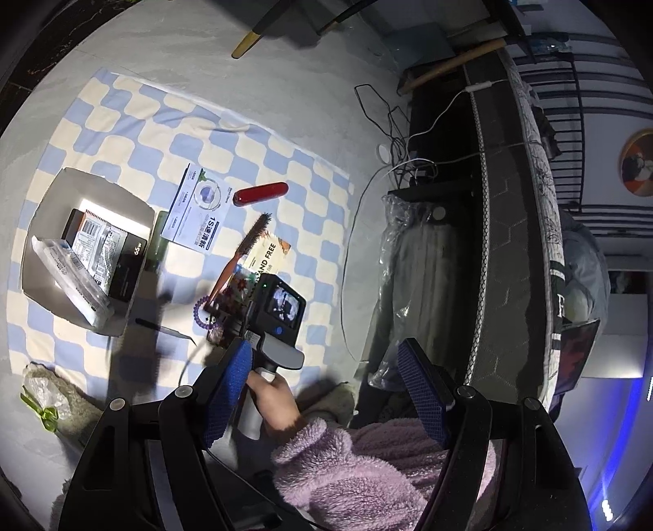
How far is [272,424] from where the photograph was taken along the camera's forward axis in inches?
12.99
